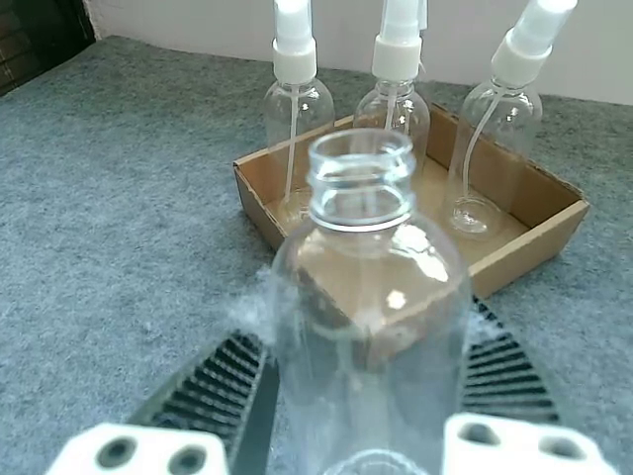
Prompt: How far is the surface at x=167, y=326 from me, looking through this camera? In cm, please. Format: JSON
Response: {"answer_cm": 25.5}

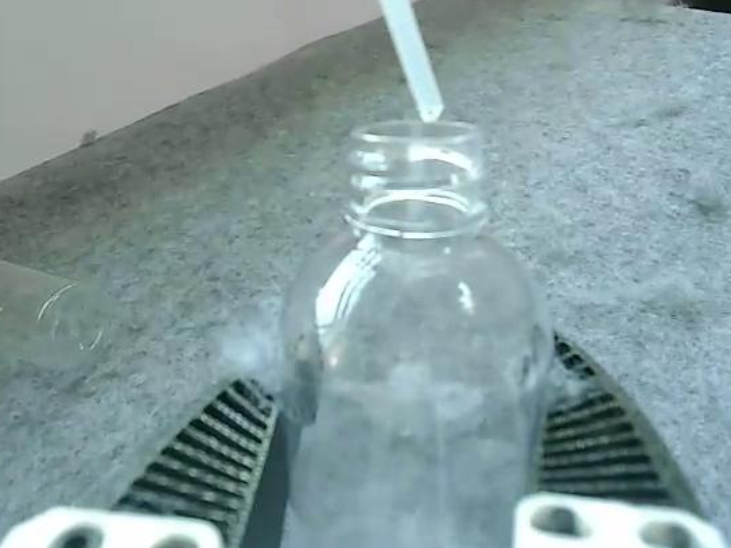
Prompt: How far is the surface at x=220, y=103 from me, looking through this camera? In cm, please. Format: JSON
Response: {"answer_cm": 50.9}

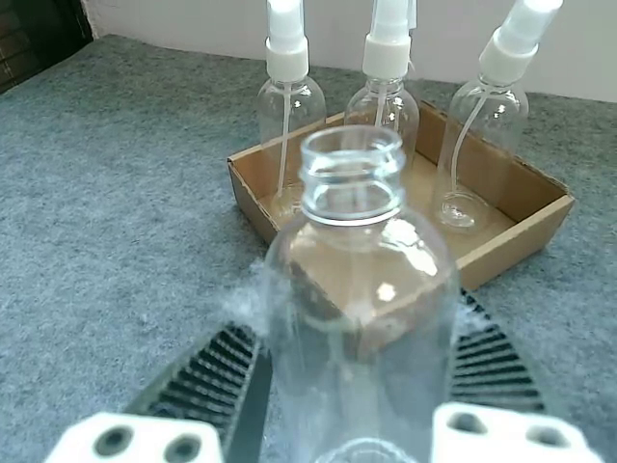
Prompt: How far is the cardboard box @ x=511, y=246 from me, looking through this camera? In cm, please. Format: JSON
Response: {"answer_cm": 23.8}

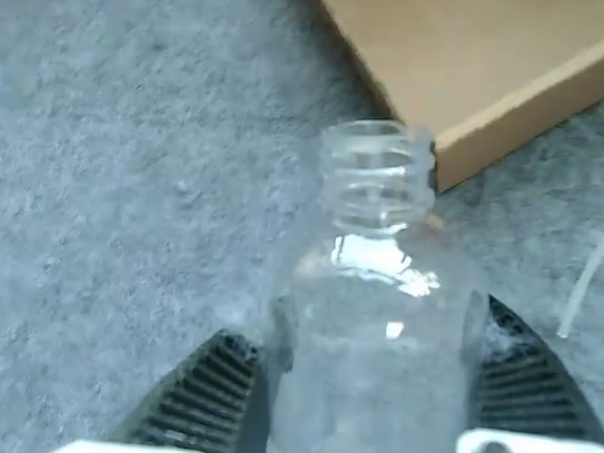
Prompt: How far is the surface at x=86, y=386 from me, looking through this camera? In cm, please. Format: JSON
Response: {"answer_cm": 21.8}

